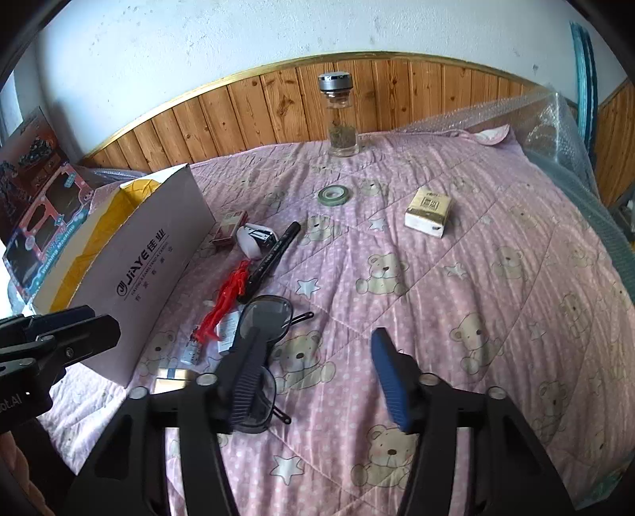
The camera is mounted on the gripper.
Operator: Check whether the distance from the camera to the spot at pixel (461, 379) exceeds 7.6 cm.
Robot: yes
Operator: Check whether the distance from the camera to the spot at pixel (283, 295) exceeds 49 cm.
Robot: no
Operator: Check whether the distance from the camera to the spot at pixel (301, 89) exceeds 20 cm.
Robot: yes
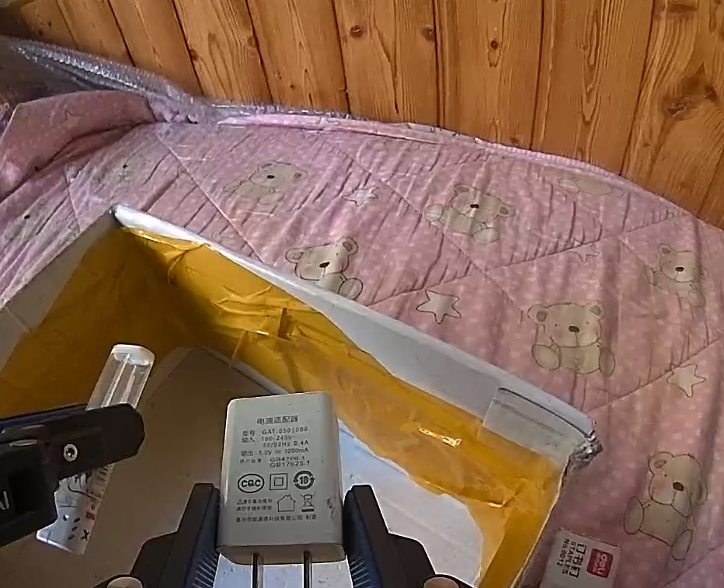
Operator: Check whether the distance from the camera to the spot at pixel (501, 530) exceeds 30 cm.
Robot: no
Operator: Check whether the distance from the camera to the spot at pixel (555, 50) exceeds 58 cm.
Robot: no
Operator: Check whether the distance from the camera to the spot at pixel (258, 316) exceeds 9.8 cm.
Robot: yes
